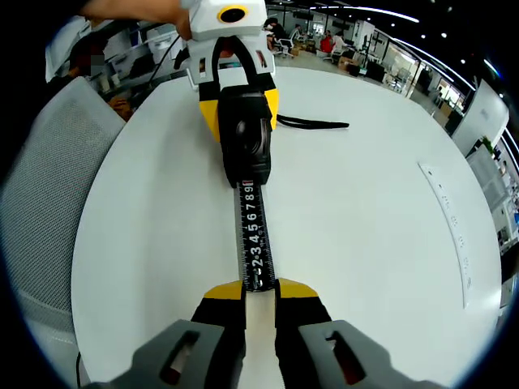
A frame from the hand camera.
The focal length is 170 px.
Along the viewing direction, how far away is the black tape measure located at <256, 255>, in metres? It's roughly 0.124 metres from the lens.
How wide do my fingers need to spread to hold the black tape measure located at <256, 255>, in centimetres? Close to 2.0 centimetres.
